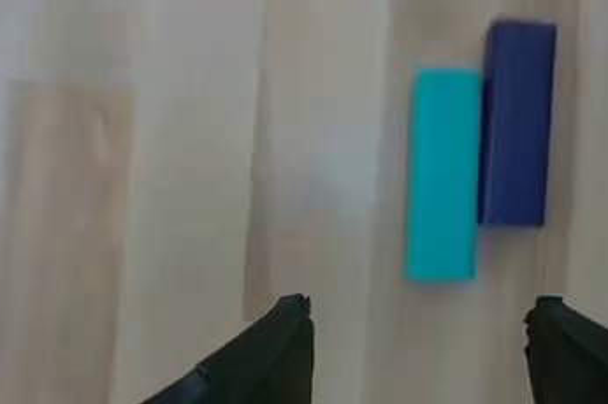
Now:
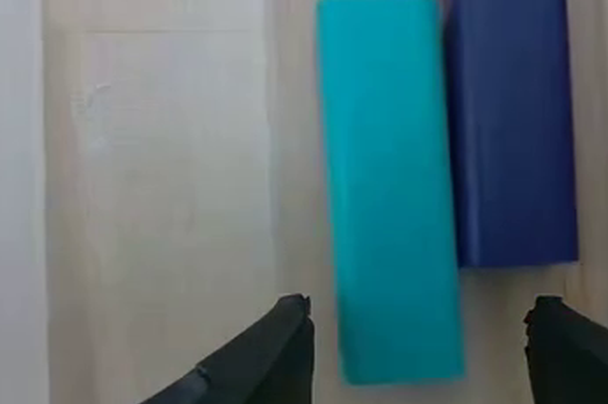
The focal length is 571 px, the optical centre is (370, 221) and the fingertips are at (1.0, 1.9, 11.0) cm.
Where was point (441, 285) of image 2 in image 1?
[467, 230]
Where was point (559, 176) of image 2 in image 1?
[538, 179]
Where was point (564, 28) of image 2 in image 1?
[550, 100]
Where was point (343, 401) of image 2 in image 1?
[402, 288]
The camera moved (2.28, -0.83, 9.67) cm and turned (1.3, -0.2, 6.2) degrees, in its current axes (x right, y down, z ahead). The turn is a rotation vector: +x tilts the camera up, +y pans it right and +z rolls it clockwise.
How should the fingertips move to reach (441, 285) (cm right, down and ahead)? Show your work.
Match in image 1: (467, 230)
Lens distortion: small
Corrected for the turn = (467, 230) rotated by (-1.3, 0.2, -6.2) degrees = (470, 232)
Disparity in y = 232 - 285 = -53 px
Pixels from centre = 232 - 221 = 11 px
Depth = (focal length · move down - pixels from centre · move ahead) / disparity = (571 · (-0.83) - 11 · 9.67) / (-53) = (-473.93 - 106.37) / (-53) = -580.3 / (-53) = 10.9 cm
Right of the camera = (x - centre x) · depth / focal length = (441 - 370) · 10.9 / 571 = 1.4 cm
Down from the camera = (y - centre y) · depth / focal length = (285 - 221) · 10.9 / 571 = 1.2 cm
Offset = (right, down, depth) - fingertips = (1.4, 1.2, 10.9) - (1.0, 1.9, 11.0) = (0.4, -0.7, -0.1) cm
Between the fingers? yes
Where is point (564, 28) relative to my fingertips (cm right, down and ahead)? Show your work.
Match in image 1: (550, 100)
Lens distortion: small
Corrected for the turn = (550, 100) rotated by (-1.3, 0.2, -6.2) degrees = (538, 95)
Disparity in y = 95 - 28 = 67 px
Pixels from centre = 95 - 221 = -126 px
Depth = (focal length · move down - pixels from centre · move ahead) / disparity = (571 · (-0.83) - (-126) · 9.67) / 67 = (-473.93 - (-1218.42)) / 67 = 744.49 / 67 = 11.1 cm
Right of the camera = (x - centre x) · depth / focal length = (564 - 370) · 11.1 / 571 = 3.8 cm
Down from the camera = (y - centre y) · depth / focal length = (28 - 221) · 11.1 / 571 = -3.8 cm
Offset = (right, down, depth) - fingertips = (3.8, -3.8, 11.1) - (1.0, 1.9, 11.0) = (2.8, -5.7, 0.1) cm
Between the fingers? no
